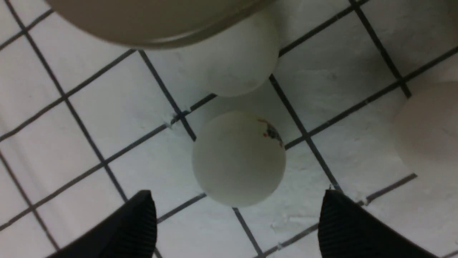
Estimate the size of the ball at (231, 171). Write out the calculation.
Actual size ≈ 3.6 cm
Edges: (217, 201), (259, 117)
Size in the image = √((259 − 217)² + (201 − 117)²) = 94 px
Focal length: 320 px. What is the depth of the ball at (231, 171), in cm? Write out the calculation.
Distance from the camera = focal length × actual size / size in the image = 320 × 3.6 / 94 = 12.3 cm
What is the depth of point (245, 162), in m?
0.116
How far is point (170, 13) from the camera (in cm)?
6.4
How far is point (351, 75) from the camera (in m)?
0.145
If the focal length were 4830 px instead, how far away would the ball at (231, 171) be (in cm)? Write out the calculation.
Distance from the camera = focal length × actual size / size in the image = 4830 × 3.6 / 94 = 185.0 cm
